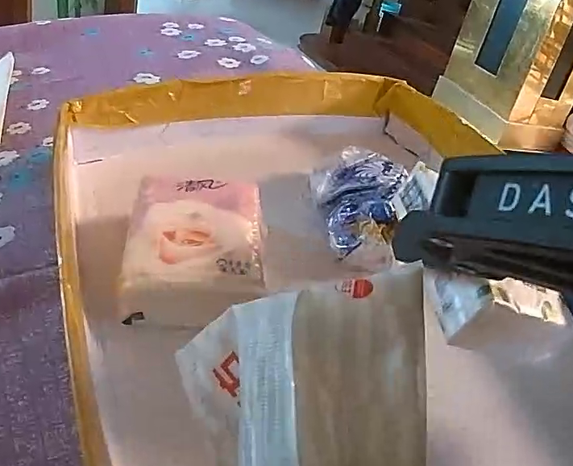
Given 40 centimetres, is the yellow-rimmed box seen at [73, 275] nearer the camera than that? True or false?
true
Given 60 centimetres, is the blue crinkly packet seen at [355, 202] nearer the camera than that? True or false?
true
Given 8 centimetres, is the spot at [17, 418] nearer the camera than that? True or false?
false
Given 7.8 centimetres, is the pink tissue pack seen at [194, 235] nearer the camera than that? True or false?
false
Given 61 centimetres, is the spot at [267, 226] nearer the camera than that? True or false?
true
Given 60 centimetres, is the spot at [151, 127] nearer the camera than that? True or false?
true
